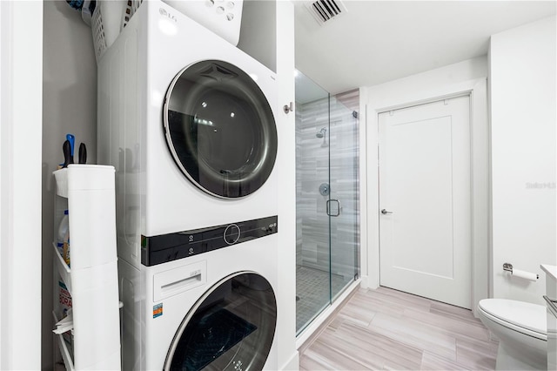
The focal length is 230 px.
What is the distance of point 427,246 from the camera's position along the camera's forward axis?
2504mm

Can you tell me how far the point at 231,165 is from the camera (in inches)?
37.4

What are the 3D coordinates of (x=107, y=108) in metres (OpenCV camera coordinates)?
(-0.78, -0.35, 1.06)

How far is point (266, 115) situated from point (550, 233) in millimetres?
2212

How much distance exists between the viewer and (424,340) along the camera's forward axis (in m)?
1.83

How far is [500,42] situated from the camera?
183 cm

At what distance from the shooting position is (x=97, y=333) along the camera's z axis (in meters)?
0.69

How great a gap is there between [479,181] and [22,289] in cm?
290

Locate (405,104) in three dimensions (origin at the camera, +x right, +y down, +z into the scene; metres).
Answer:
(1.39, -0.89, 2.55)

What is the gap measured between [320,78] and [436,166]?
156 cm

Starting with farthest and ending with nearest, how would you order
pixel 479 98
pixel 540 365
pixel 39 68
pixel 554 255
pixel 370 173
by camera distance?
pixel 370 173
pixel 479 98
pixel 554 255
pixel 540 365
pixel 39 68

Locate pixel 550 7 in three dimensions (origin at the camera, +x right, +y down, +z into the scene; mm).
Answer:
(1870, -1224, 1596)

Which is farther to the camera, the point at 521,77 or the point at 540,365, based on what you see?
the point at 521,77

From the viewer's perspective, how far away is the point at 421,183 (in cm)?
253

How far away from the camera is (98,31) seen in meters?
1.08

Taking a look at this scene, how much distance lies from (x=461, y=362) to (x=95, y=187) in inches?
93.5

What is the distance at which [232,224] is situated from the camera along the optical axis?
98 cm

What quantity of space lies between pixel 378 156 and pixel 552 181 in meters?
1.40

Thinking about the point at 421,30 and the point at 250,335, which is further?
the point at 421,30

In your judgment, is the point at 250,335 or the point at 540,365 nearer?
the point at 250,335

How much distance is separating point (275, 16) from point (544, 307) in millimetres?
2495

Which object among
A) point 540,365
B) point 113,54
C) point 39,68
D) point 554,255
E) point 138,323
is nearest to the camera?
point 39,68

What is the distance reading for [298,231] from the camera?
6.15 ft
